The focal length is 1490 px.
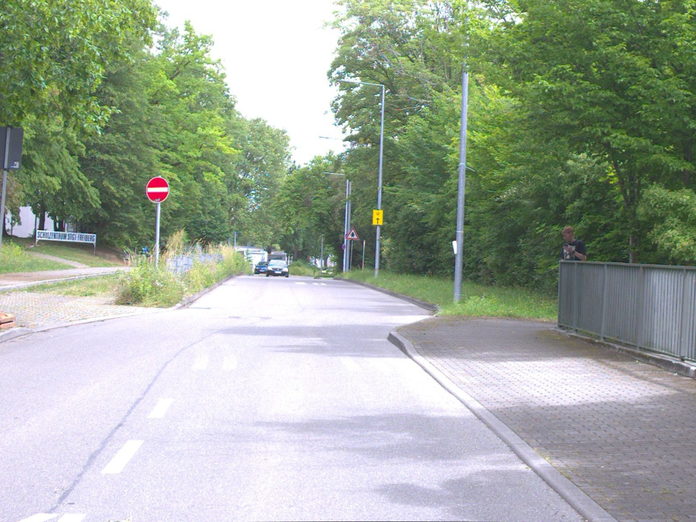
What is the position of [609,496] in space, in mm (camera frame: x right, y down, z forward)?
(1556, 1393, 8861)

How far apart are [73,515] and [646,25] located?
12944mm

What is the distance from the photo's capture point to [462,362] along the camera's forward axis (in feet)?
61.2

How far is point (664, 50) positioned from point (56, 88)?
8.00m

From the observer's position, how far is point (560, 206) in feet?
112

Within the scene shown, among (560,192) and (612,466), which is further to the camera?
(560,192)

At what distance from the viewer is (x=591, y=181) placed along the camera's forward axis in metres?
31.2

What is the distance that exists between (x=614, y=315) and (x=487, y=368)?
11.9ft

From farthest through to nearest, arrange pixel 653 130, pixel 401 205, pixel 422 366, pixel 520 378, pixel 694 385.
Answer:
1. pixel 401 205
2. pixel 653 130
3. pixel 422 366
4. pixel 520 378
5. pixel 694 385

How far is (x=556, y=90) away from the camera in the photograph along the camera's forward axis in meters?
19.5

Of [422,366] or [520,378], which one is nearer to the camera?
[520,378]

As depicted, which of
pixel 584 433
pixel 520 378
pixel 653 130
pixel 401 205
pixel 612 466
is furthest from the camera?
pixel 401 205

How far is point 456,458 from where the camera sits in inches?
419

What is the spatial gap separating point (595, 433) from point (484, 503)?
122 inches

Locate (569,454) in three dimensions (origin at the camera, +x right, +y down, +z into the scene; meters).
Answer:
(1.58, 1.38, 10.66)

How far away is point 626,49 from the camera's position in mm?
18712

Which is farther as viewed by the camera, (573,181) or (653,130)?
(573,181)

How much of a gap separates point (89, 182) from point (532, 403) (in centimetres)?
6592

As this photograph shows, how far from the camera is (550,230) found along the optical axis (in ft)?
113

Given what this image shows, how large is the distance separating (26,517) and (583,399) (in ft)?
23.8

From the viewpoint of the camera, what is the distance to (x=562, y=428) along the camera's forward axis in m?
12.1

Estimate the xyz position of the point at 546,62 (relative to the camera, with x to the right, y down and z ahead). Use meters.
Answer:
(2.80, -2.78, 20.99)

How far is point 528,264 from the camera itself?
39.8 metres
